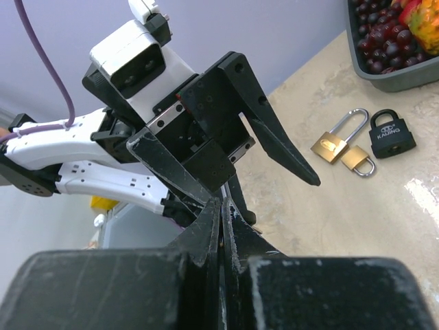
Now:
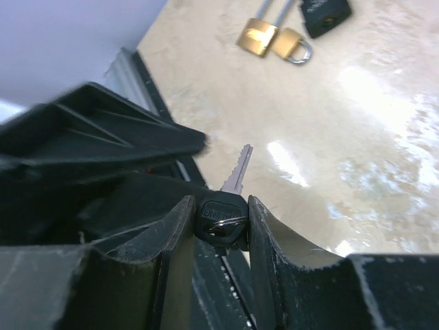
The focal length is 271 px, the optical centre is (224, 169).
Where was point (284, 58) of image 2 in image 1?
[351, 169]
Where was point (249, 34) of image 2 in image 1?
[323, 143]
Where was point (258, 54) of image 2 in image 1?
[329, 161]
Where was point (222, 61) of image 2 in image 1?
hidden
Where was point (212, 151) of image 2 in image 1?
[274, 232]
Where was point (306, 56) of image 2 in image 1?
[371, 171]
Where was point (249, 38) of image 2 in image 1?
[323, 147]
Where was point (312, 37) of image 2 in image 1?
[377, 157]
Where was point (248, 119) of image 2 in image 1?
[311, 212]
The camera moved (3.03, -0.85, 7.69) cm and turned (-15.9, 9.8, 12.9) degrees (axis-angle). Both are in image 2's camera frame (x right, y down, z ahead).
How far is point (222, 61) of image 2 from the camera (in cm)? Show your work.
Match in image 1: hidden, so can't triangulate
Depth by eye ≈ 45.9 cm
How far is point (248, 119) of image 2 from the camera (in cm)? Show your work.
Match in image 1: (311, 212)
Lens distortion: small
Without the rotation = (311, 212) rotated by (15.9, -9.8, -12.9) degrees = (261, 122)
Parallax in x = 261 − 248 = 13 px
Pixels from centre = 261 − 224 = 37 px
Depth = (focal length × move right − pixels from centre × move ahead) / parallax = (271 × 3.03 − 37 × 7.69) / 13 = (821.13 − 284.53) / 13 = 536.6 / 13 = 41.3 cm
